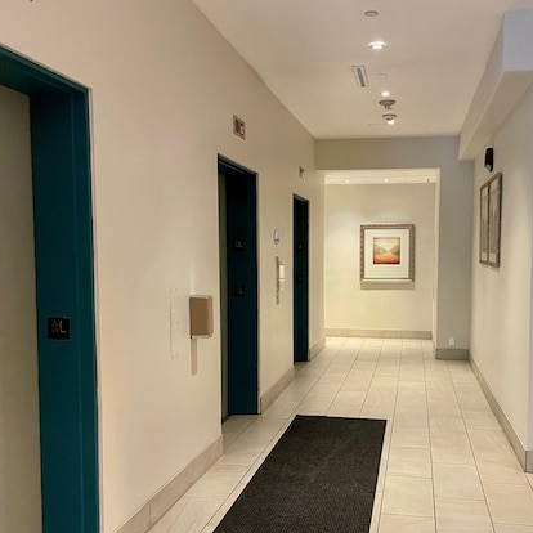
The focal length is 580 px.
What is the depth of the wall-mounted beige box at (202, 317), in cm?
348.0
